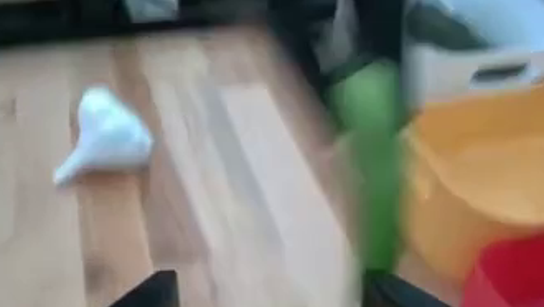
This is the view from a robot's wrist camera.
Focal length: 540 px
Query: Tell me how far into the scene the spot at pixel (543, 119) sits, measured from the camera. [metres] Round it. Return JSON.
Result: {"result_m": 0.46}
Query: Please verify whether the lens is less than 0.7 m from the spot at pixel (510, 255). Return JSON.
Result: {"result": true}
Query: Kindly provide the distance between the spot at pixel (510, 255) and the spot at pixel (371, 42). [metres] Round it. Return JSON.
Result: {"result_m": 0.21}
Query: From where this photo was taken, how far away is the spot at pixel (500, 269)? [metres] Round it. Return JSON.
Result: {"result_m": 0.30}
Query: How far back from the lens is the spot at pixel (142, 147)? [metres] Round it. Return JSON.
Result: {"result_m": 0.38}
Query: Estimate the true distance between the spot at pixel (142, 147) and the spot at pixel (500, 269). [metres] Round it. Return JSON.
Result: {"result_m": 0.24}
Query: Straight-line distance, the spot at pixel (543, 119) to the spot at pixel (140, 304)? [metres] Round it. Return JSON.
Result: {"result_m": 0.45}
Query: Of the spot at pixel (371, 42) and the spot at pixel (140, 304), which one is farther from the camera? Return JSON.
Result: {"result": "spot at pixel (371, 42)"}
